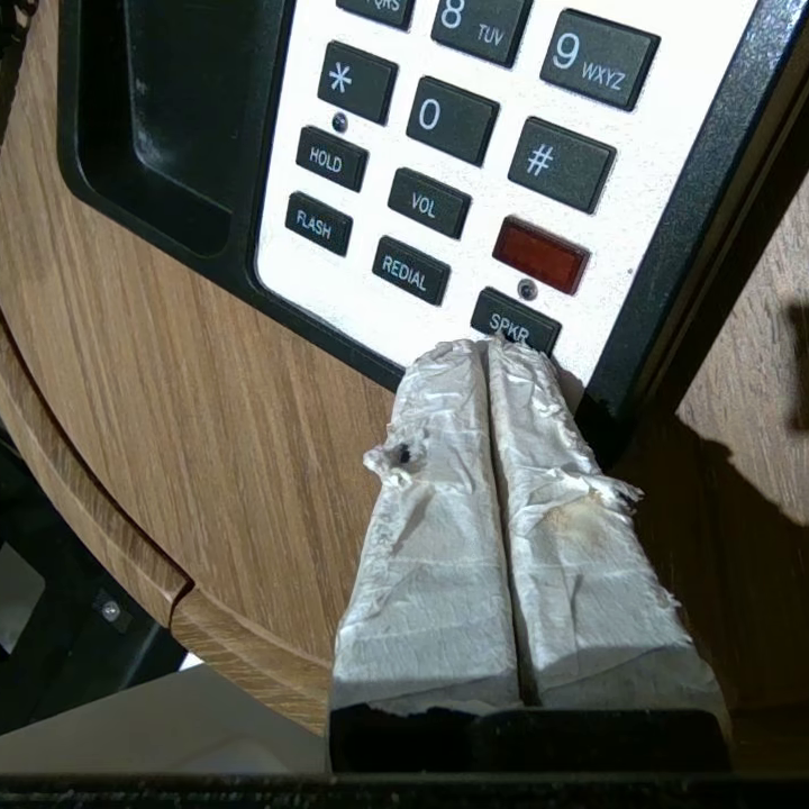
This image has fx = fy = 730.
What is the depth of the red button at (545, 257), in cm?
11.8
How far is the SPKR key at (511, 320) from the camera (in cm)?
12.3
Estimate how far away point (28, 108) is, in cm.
23.8
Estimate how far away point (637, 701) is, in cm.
6.8
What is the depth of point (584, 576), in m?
0.08
